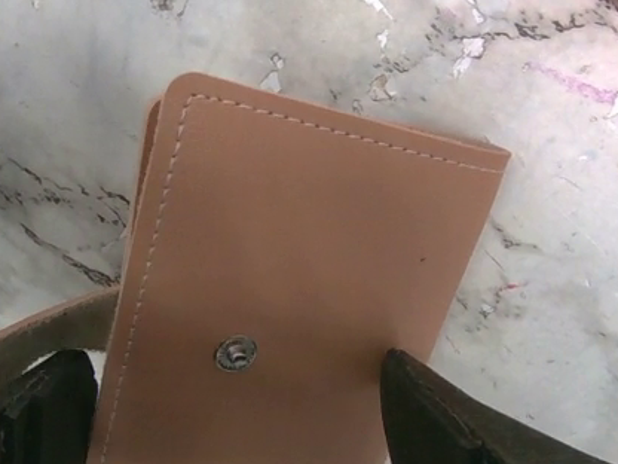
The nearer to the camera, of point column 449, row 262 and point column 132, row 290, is point column 132, row 290.
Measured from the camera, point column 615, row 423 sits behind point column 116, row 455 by 3.0 cm.
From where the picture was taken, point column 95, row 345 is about 14.5 cm away.
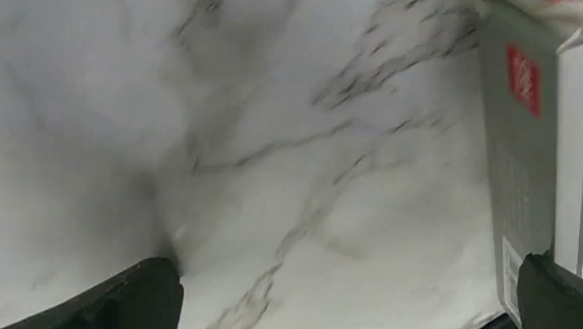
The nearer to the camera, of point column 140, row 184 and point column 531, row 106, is point column 531, row 106.
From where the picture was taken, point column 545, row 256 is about 13.2 cm away.
